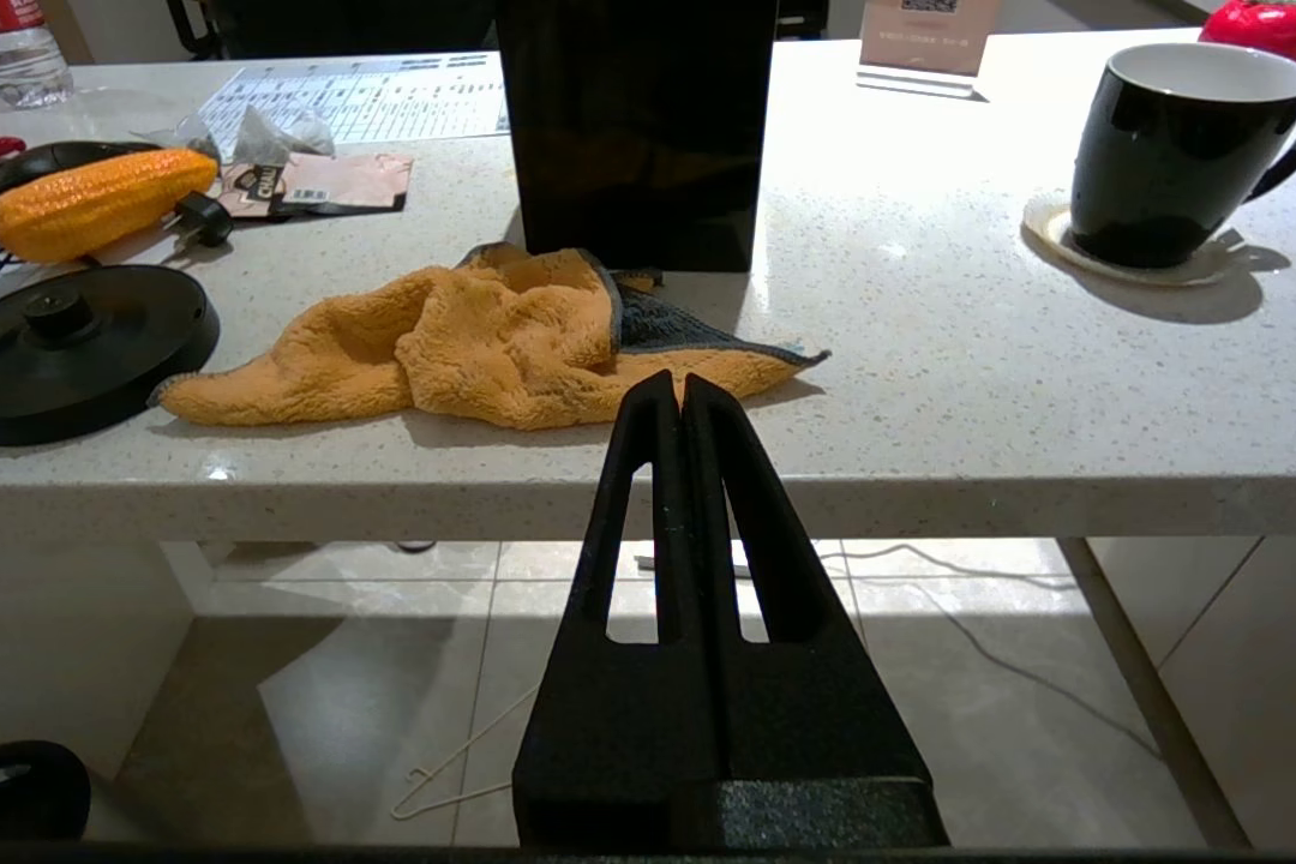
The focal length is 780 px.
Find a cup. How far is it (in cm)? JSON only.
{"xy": [1175, 156], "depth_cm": 38.7}
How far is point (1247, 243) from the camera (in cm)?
45.6
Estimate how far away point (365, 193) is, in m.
0.549
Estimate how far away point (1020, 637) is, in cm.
129.5
